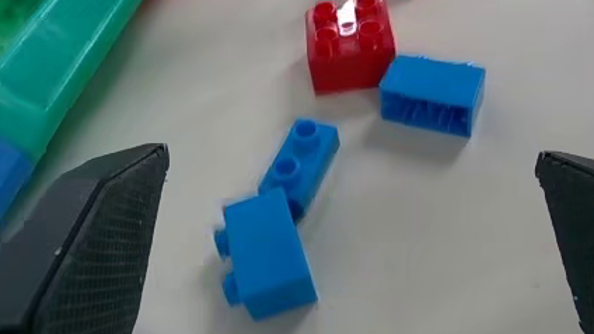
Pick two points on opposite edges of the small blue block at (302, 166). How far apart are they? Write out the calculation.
Real span ≈ 1.7 cm
Opposite edges: (278, 153), (322, 178)
Span in pixels = √((322 - 278)² + (178 - 153)²) = 51 px
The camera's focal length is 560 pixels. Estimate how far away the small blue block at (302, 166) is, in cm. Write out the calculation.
Depth = focal length · real span / span in pixels = 560 · 1.7 / 51 = 18.7 cm
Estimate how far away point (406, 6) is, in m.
0.237
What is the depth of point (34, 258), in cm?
6.2
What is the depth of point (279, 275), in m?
0.150
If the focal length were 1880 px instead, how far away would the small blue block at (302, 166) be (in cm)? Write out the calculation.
Depth = focal length · real span / span in pixels = 1880 · 1.7 / 51 = 62.7 cm
